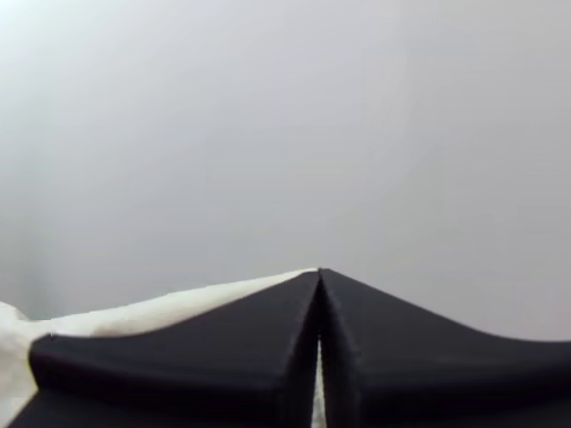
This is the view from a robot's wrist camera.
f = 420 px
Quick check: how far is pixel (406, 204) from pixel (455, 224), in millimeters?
61 millimeters.
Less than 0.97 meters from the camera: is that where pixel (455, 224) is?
Yep.
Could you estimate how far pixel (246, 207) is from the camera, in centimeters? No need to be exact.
53 centimeters.
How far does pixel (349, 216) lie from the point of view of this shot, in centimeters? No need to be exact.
49 centimeters.
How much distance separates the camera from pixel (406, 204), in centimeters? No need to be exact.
46 centimeters.
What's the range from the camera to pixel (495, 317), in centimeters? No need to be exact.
43 centimeters.
